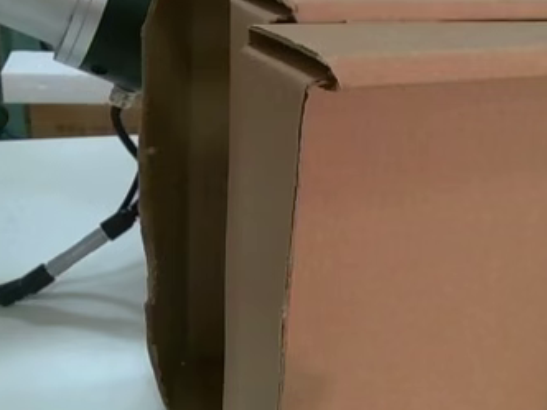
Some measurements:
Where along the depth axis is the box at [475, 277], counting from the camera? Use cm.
The box at [475, 277] sits about 23.3 cm away.

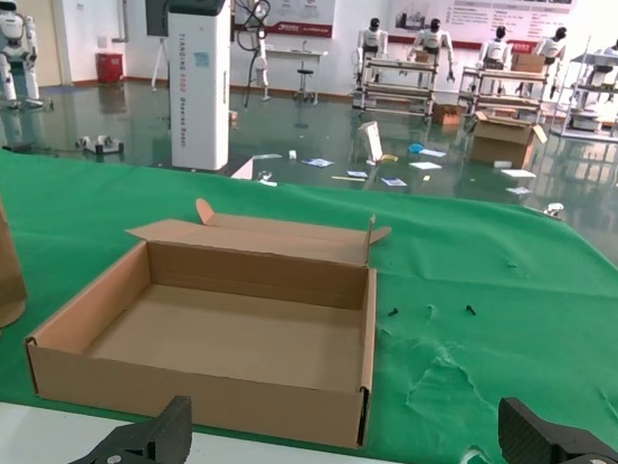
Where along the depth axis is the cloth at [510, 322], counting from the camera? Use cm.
The cloth at [510, 322] sits about 47.2 cm away.

